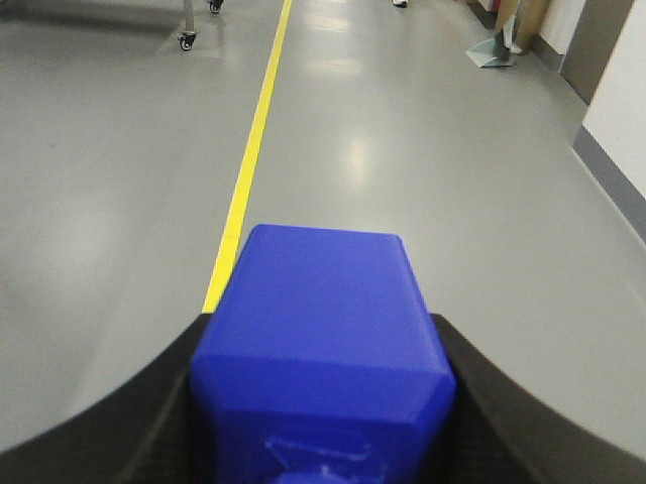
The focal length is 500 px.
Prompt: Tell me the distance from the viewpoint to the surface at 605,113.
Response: 7.0 ft.

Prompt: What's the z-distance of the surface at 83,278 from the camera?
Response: 4.8 ft.

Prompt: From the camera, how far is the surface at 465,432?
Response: 0.3 ft.

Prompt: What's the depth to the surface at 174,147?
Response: 6.8 ft.

